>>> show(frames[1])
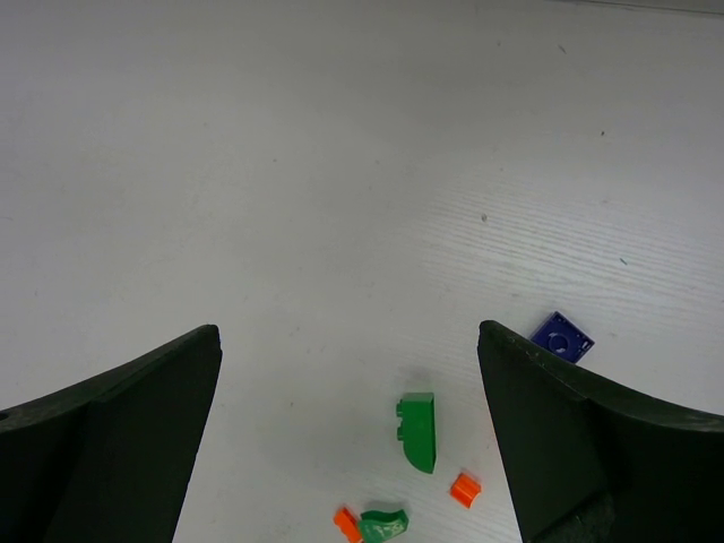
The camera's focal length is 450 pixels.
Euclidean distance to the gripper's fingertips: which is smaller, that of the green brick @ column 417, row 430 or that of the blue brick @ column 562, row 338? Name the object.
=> the green brick
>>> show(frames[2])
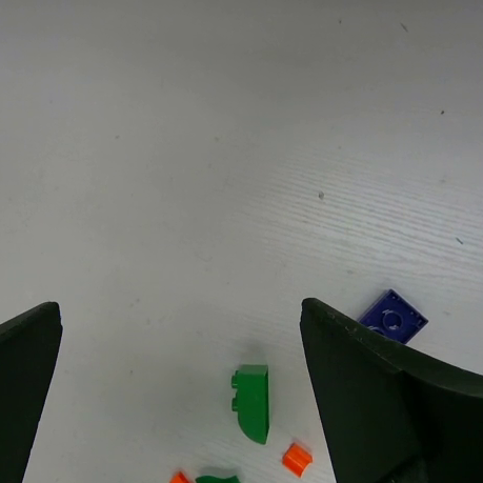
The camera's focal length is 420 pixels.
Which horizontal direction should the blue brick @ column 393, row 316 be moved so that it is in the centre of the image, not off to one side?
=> left
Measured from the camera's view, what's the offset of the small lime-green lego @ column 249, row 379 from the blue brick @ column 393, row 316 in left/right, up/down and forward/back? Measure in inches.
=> 3.9 inches to the left; 1.7 inches down; 0.1 inches forward
